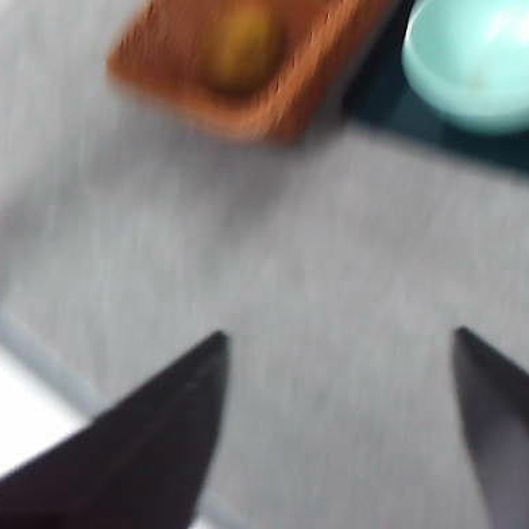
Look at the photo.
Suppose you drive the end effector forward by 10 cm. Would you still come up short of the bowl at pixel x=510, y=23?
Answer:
Yes.
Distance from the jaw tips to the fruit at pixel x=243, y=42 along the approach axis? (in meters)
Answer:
Estimated 0.369 m.
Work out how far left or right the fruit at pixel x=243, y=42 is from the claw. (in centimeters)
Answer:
For the fruit at pixel x=243, y=42: 7.1 cm to the left.
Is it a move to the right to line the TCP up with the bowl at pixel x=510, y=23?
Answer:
Yes.
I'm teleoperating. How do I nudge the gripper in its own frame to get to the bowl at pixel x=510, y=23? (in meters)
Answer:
The fingertips will meet the bowl at pixel x=510, y=23 after a gripper-frame move of 0.118 m to the right, 0.036 m up and 0.329 m forward.
